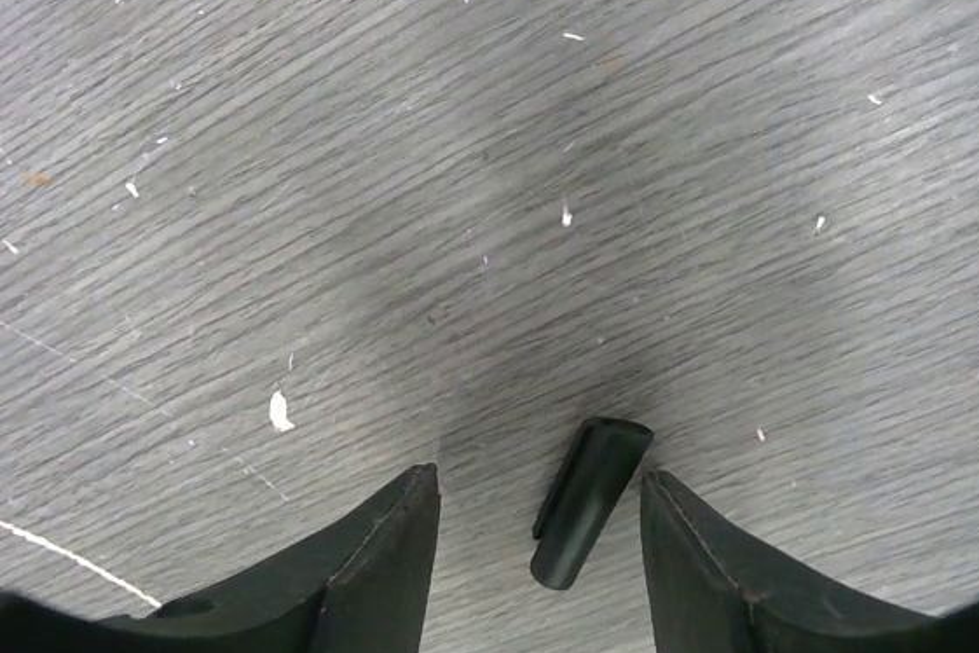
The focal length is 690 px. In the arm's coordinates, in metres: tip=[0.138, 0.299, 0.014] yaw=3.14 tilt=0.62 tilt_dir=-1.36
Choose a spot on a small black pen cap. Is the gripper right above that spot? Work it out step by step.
Small black pen cap: at (606, 451)
Going straight down, the gripper lands at: (543, 475)
Error right in the image ≈ 0.015 m
Error up in the image ≈ 0.010 m
Image right, in the arm's axes = (cos(yaw), sin(yaw)) = (cos(3.14), sin(3.14)) = (-1.000, 0.002)
Image up, in the arm's axes = (-sin(yaw), cos(yaw)) = (-0.002, -1.000)
Move = error right × image right + error up × image up = 0.015 × (-1.000, 0.002) + 0.010 × (-0.002, -1.000) = (-0.015, -0.010) m
Goal = tip + move = (0.138, 0.299) + (-0.015, -0.010) = (0.123, 0.289) m
Distance to move = √((-0.015)² + (-0.010)²) = 0.018 m
Lined up (within 0.02 m)? 0.018 < 0.02, so yes
